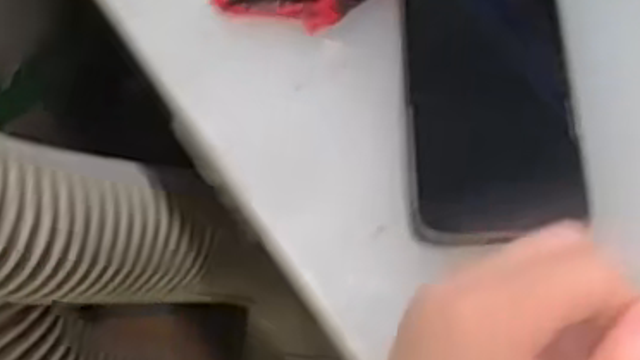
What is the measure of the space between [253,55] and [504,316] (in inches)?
8.60

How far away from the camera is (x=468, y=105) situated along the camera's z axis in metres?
0.463

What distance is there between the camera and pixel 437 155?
456 millimetres

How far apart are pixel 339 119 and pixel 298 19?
0.194ft

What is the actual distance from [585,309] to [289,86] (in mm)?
205

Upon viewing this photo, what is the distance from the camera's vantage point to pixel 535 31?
1.535 ft

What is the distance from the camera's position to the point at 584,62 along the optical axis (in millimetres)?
452

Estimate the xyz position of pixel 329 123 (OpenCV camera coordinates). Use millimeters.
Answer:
(5, -25, 453)

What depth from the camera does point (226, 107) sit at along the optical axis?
0.466 m

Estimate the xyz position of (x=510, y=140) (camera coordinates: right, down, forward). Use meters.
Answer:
(0.086, -0.018, 0.455)

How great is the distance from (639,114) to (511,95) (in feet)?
0.189

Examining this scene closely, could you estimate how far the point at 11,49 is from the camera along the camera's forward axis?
2.806ft

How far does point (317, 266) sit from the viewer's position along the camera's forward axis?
42.9 cm

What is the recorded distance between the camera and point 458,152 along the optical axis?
456 mm

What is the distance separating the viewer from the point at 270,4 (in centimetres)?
49.3

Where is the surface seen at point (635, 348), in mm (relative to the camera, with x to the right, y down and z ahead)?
(94, 50, 301)

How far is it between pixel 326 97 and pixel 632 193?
141 millimetres

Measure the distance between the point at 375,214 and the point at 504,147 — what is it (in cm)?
7.0
